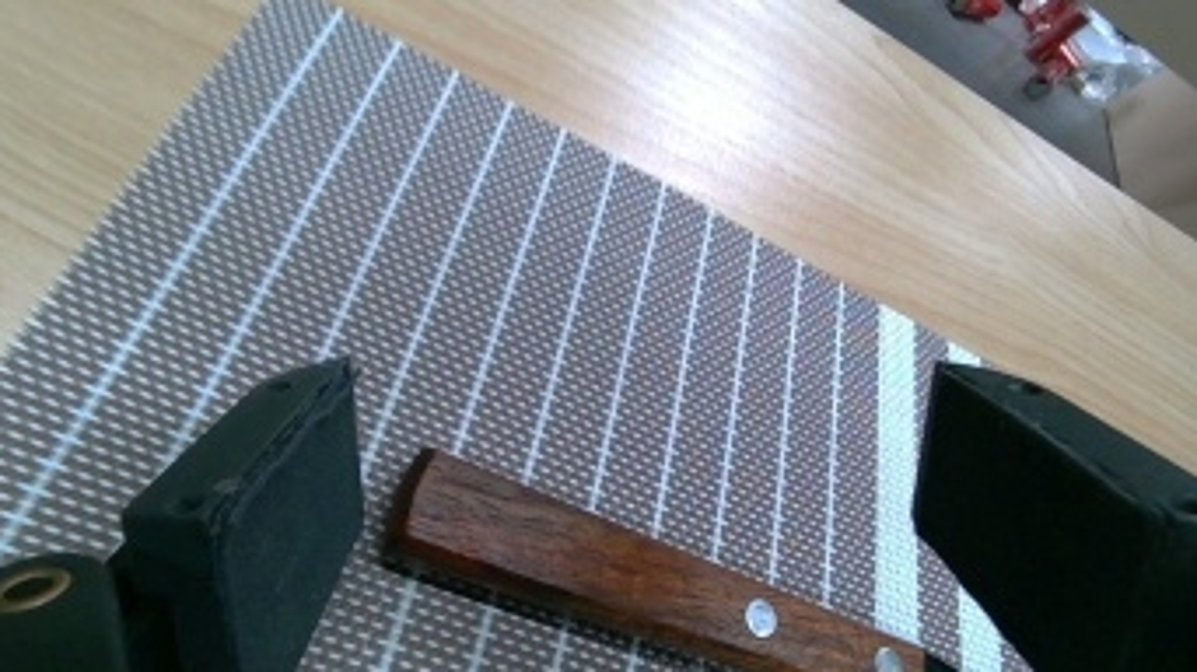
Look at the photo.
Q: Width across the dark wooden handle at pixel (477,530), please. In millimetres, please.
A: 14 millimetres.
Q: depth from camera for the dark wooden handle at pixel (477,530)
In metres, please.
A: 0.112 metres.
